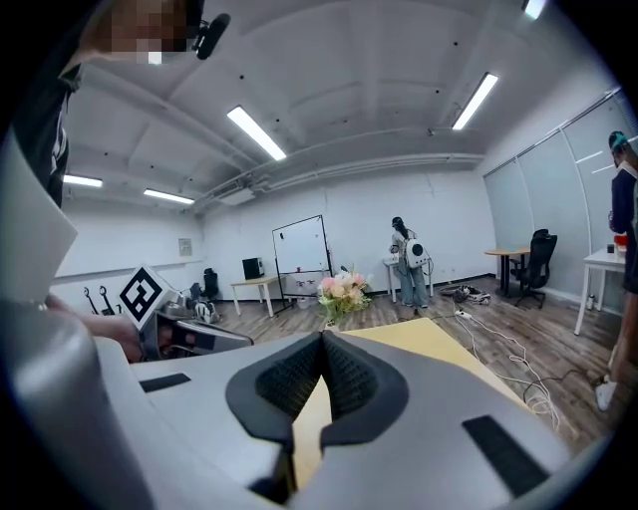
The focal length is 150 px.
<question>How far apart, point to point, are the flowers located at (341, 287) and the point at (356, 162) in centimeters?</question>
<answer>317 cm.</answer>
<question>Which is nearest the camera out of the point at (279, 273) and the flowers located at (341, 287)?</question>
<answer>The flowers located at (341, 287).</answer>
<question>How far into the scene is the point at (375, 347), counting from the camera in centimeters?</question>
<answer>8 cm.</answer>
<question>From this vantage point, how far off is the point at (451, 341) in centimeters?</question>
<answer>40 cm.</answer>
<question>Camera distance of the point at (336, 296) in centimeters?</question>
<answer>43 cm.</answer>
